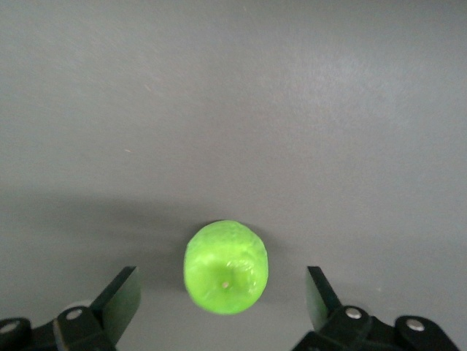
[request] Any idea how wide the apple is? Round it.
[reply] The estimated width of the apple is 7 cm.
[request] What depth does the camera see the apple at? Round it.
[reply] The apple sits 22 cm from the camera.
